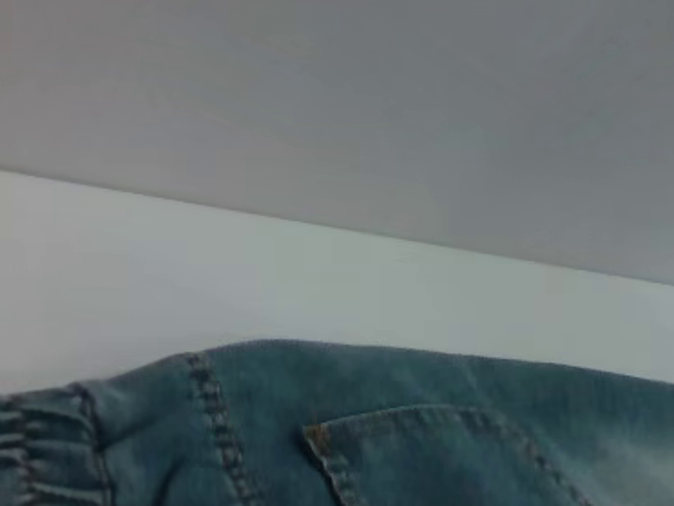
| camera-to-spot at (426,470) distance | 0.381 m |
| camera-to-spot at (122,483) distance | 0.303 m |
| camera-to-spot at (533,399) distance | 0.453 m |
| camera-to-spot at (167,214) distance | 0.429 m |
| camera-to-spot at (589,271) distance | 0.591 m |
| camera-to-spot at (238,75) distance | 0.398 m |
